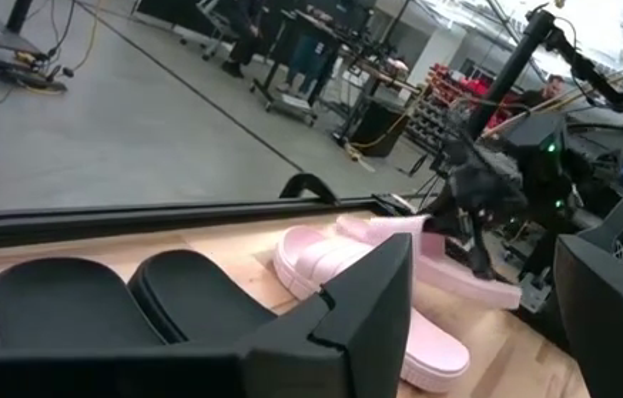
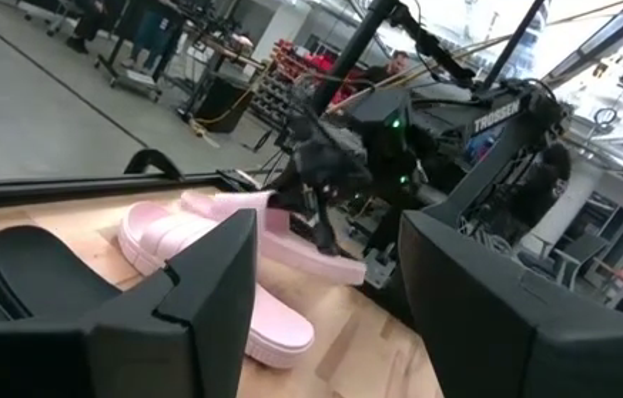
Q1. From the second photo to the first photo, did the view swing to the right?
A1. no

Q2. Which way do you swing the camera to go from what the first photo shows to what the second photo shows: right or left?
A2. right

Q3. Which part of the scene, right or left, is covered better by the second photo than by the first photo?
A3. right

